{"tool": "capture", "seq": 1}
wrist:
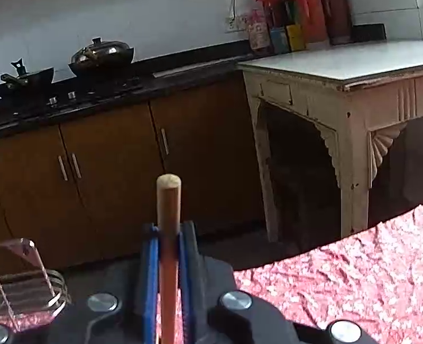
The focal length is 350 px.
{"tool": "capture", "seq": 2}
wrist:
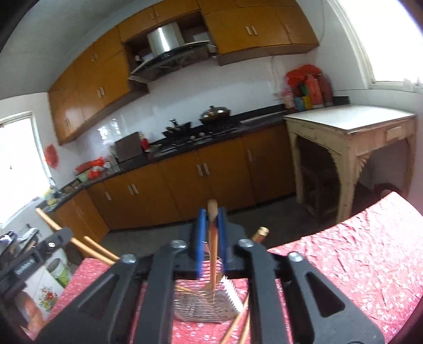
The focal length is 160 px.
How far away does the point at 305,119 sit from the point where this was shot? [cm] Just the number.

77.6

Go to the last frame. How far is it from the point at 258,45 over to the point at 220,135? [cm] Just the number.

95.1

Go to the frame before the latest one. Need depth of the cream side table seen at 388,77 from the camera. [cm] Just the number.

64.8

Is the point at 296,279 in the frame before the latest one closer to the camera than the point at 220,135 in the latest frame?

yep

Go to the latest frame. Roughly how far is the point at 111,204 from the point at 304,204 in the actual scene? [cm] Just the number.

202.1

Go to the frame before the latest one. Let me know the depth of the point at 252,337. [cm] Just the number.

7.0

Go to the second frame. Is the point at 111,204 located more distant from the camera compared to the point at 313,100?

yep

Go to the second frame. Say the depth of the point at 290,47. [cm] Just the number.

113.7

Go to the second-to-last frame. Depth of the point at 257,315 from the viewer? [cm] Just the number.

7.7

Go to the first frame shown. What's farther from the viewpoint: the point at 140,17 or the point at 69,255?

point at 140,17

